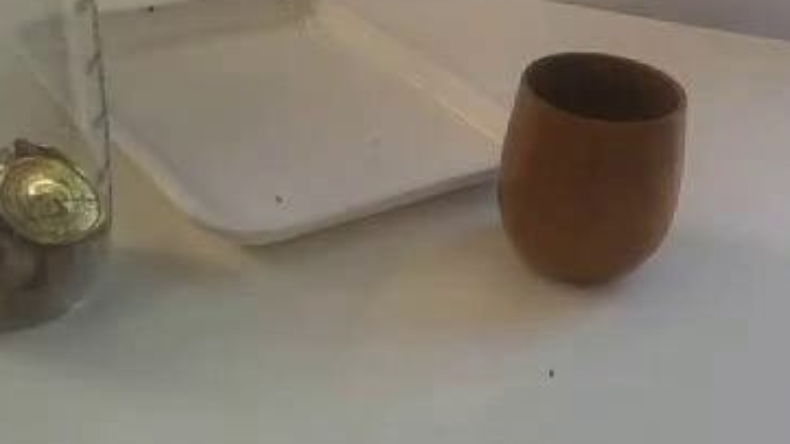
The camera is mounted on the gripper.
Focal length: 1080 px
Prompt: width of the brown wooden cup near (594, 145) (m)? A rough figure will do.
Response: Just about 0.07 m.

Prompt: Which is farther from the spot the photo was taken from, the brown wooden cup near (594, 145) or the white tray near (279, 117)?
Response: The white tray, I'd say.

